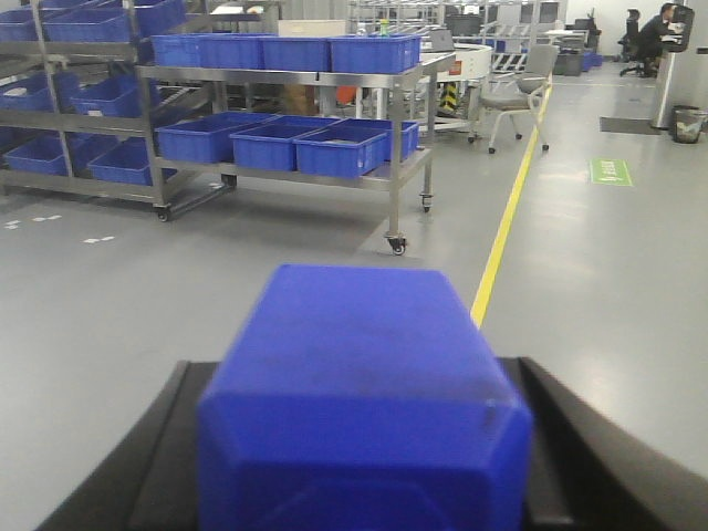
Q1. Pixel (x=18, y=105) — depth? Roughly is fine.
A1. about 10 feet

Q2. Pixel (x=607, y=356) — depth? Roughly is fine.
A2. about 6 feet

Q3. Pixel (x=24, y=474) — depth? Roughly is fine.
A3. about 5 feet

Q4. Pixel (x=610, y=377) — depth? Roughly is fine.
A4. about 6 feet

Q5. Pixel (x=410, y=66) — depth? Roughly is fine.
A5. about 8 feet

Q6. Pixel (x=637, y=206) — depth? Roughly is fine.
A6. about 10 feet

